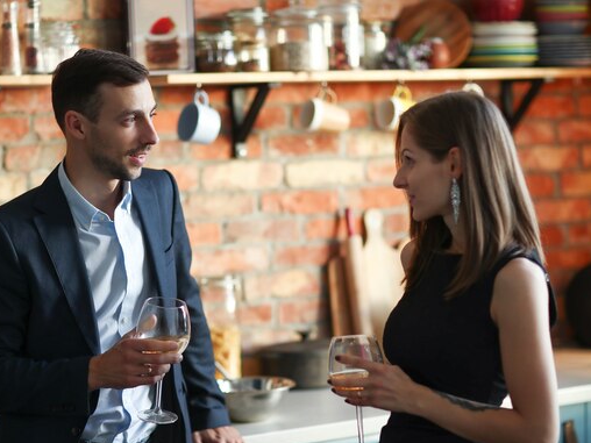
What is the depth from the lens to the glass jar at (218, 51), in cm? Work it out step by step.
Edge pixels: (195, 59), (237, 59)
True size across the line of sight ≈ 12.2 cm
Size in pixels = 237 - 195 = 42 px
Focal length ≈ 1120 px
Distance = focal length * true size / size in pixels = 1120 * 12.2 / 42 = 325.3 cm
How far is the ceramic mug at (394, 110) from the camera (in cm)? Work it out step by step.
Edge pixels: (407, 86), (378, 128)
True size across the line of sight ≈ 16.9 cm
Size in pixels = sqrt((407 - 378)^2 + (128 - 86)^2) = 51 px
Distance = focal length * true size / size in pixels = 1120 * 16.9 / 51 = 371.1 cm
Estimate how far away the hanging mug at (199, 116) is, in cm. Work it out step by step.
Edge pixels: (199, 88), (199, 143)
True size across the line of sight ≈ 16.0 cm
Size in pixels = 143 - 88 = 55 px
Distance = focal length * true size / size in pixels = 1120 * 16.0 / 55 = 325.8 cm
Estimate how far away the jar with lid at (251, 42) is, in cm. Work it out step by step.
Edge pixels: (245, 8), (255, 71)
True size across the line of sight ≈ 19.2 cm
Size in pixels = sqrt((255 - 245)^2 + (71 - 8)^2) = 64 px
Distance = focal length * true size / size in pixels = 1120 * 19.2 / 64 = 336.0 cm
